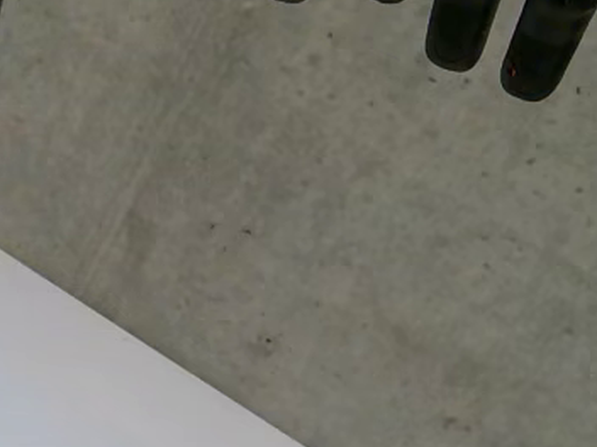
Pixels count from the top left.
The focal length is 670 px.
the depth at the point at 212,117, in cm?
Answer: Approximately 69.4 centimeters
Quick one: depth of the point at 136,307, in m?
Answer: Approximately 0.730 meters
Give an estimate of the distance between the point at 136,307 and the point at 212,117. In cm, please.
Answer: Approximately 22.5 centimeters
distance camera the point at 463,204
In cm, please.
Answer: Approximately 65.9 centimeters
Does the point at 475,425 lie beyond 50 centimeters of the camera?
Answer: Yes
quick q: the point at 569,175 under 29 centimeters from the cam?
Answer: No
